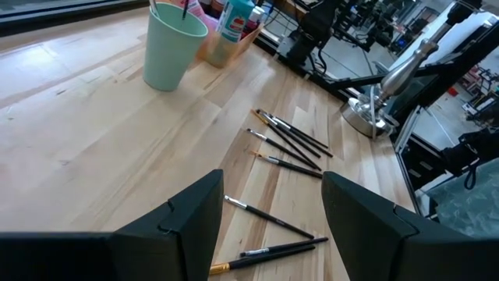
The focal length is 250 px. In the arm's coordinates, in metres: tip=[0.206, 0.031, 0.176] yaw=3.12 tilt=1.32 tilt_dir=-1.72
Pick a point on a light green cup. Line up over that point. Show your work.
Light green cup: pixel (175, 35)
Where the gripper would land: below the image
Gap right in the image ~ -0.098 m
Gap up in the image ~ 0.266 m
Image right, in the arm's axes = (cos(yaw), sin(yaw)) = (cos(3.12), sin(3.12)) = (-1.000, 0.022)
Image up, in the arm's axes = (-sin(yaw), cos(yaw)) = (-0.022, -1.000)
Move = gap right * image right + gap up * image up = -0.098 * (-1.000, 0.022) + 0.266 * (-0.022, -1.000) = (0.092, -0.268) m
Target = tip + move = (0.206, 0.031) + (0.092, -0.268) = (0.298, -0.237) m
Length of the move = sqrt(0.092**2 + (-0.268)**2) = 0.283 m
Lined up before the move (within 0.02 m)? 0.283 >= 0.02, so no
